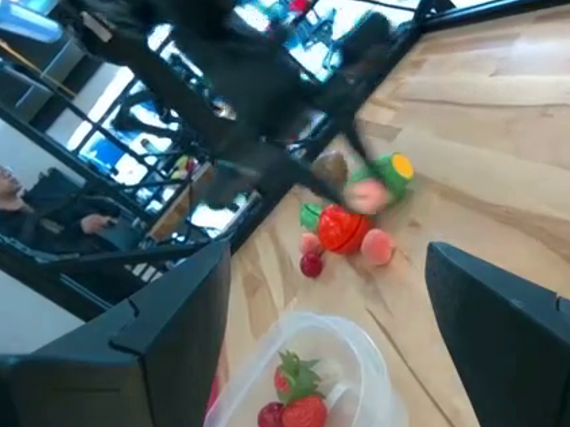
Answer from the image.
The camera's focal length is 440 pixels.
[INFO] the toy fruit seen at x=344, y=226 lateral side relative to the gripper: Right.
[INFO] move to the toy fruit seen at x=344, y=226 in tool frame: Right: 3.5 cm; down: 14.0 cm; forward: 30.3 cm.
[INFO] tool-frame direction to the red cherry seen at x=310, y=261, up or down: Down.
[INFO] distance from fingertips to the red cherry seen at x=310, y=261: 38.8 cm.
